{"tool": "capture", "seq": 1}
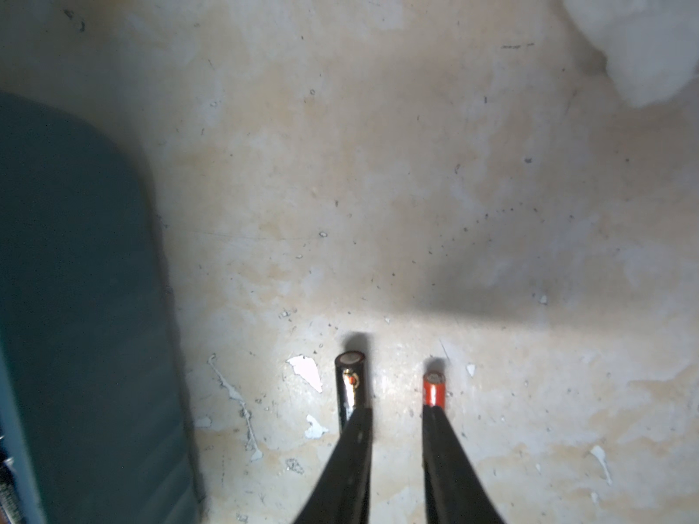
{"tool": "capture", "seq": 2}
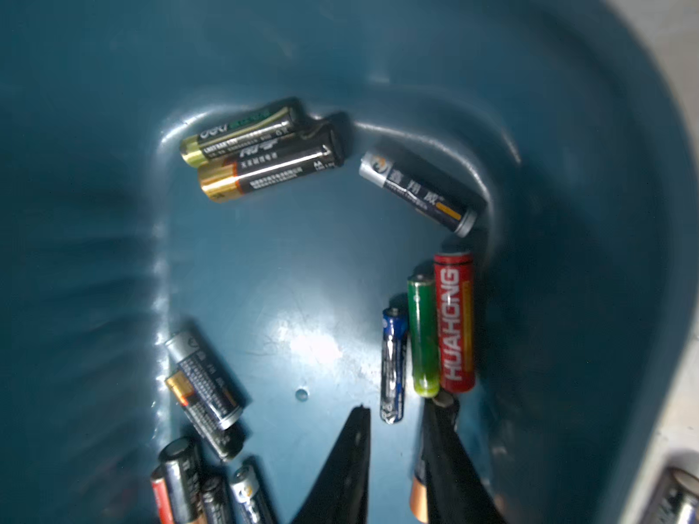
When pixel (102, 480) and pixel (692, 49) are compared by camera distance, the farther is pixel (102, 480).
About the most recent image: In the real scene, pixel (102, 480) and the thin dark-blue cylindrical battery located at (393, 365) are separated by 0.118 metres, point to point.
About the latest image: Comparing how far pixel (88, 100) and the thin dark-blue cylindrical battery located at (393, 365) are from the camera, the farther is the thin dark-blue cylindrical battery located at (393, 365).
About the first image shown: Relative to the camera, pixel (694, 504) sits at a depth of 0.119 metres.
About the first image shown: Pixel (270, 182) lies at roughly 0.135 metres from the camera.
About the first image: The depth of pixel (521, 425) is 0.129 metres.
